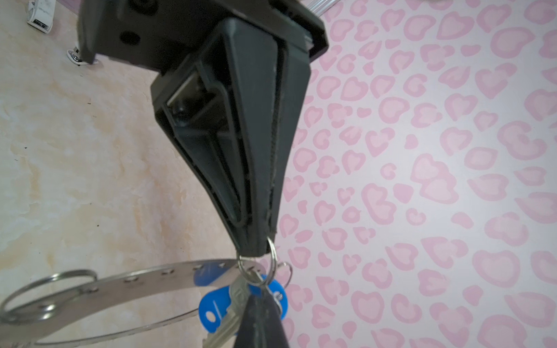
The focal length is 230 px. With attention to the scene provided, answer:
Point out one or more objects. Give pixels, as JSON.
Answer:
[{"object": "keyring", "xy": [274, 263]}, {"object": "blue tag", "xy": [213, 308]}]

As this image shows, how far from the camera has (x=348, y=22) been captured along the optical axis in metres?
0.744

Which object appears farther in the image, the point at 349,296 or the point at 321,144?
the point at 321,144

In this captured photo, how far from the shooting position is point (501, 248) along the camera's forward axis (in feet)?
1.657

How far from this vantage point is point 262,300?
0.284ft

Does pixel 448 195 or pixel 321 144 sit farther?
pixel 321 144

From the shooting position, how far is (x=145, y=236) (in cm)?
38.8

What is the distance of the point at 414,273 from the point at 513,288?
0.529 ft

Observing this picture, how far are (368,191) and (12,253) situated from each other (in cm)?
65.6

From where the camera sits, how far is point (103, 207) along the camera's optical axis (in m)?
0.343

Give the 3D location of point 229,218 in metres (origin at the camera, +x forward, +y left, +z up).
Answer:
(0.098, 0.021, -0.018)

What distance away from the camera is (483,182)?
0.539 metres

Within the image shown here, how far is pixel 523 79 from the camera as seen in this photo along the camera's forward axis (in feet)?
1.823

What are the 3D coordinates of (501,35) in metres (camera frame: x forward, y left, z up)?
(0.588, -0.516, 0.304)

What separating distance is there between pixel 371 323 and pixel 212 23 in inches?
25.79

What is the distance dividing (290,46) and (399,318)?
0.627m

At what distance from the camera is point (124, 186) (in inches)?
15.48

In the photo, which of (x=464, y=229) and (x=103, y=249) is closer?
(x=103, y=249)
